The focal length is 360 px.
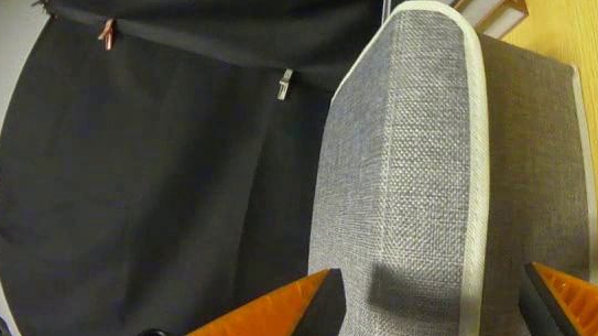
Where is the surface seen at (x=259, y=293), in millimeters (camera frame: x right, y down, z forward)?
(-143, 414, 1008)

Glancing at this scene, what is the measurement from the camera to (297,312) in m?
0.118

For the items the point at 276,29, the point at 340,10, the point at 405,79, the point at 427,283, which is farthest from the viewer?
the point at 276,29

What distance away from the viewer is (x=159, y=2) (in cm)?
103.2

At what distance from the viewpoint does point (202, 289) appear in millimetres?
999

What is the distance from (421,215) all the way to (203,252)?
0.973 metres

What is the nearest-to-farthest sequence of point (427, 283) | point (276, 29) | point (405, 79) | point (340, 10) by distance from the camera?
point (427, 283) < point (405, 79) < point (340, 10) < point (276, 29)

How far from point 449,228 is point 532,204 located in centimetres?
8.0

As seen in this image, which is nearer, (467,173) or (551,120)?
(467,173)

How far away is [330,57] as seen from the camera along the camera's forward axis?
110.5 cm

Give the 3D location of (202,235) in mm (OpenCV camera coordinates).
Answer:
(-302, 227, 1046)

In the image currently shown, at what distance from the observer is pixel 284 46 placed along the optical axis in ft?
3.617

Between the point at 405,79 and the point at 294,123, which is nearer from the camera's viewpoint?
the point at 405,79

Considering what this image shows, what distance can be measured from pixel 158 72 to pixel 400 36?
3.866 feet

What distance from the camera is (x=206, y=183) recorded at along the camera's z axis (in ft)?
3.588

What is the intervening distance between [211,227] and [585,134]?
99.9 centimetres

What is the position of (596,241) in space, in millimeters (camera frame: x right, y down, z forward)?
(208, 72, 194)

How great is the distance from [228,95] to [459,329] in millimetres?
1140

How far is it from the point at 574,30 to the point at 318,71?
0.963 meters

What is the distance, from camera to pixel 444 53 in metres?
0.174

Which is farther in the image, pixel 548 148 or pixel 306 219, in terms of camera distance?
pixel 306 219

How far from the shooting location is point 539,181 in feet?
0.630

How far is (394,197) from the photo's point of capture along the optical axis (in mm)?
172
